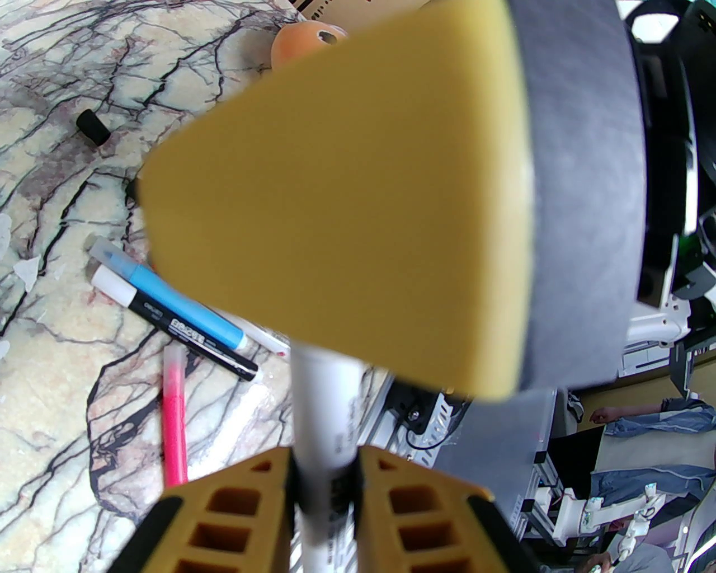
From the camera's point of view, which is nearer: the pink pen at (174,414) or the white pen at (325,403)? white pen
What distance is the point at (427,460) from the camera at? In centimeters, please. 38.3
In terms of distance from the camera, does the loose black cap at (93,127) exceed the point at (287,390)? No.
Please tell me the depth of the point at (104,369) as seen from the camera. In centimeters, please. 20.7
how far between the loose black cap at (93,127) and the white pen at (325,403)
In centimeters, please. 27.1
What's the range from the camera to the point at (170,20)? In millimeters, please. 305
